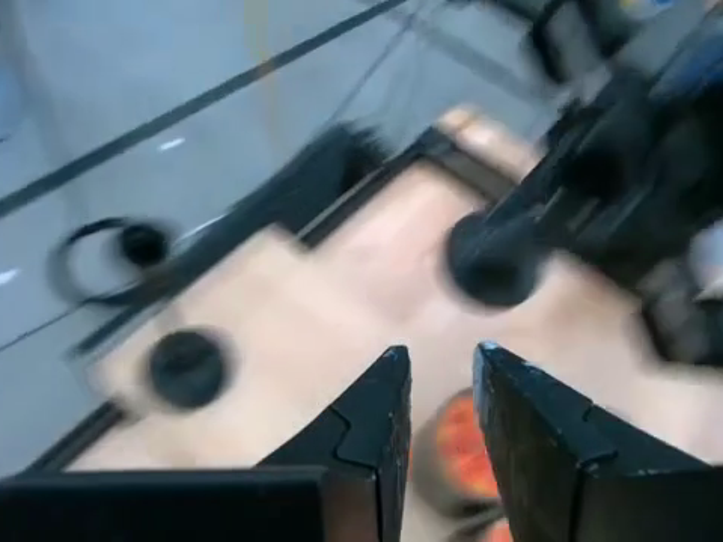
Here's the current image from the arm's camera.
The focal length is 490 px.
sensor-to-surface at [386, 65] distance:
238 cm
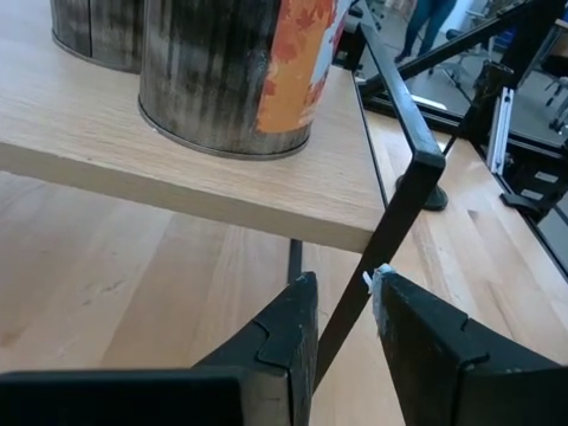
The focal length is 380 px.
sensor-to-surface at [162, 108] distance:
14 cm
